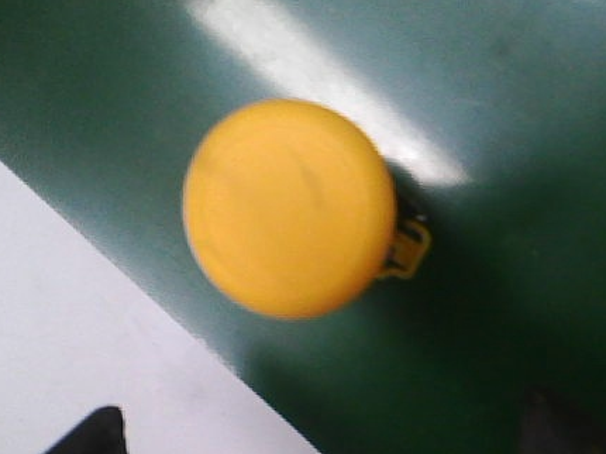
**How far must the fingertips go to be at the yellow button? A rough figure will do.**
~48 mm

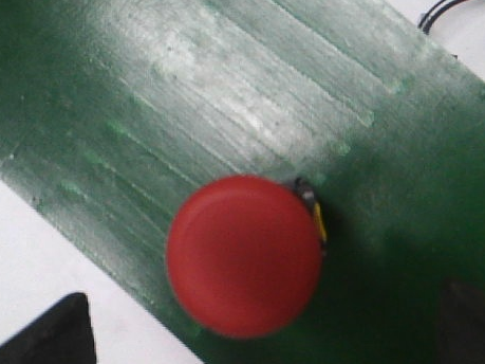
**How far must the fingertips go to be at the red button? A rough figure will do.**
~20 mm

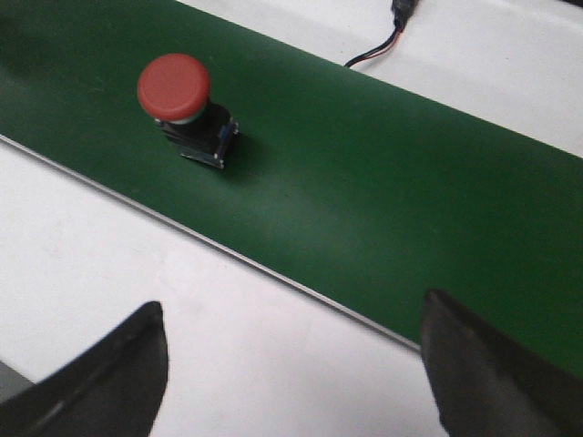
**How far must the fingertips go to be at the red button? A rough figure will do.**
~146 mm

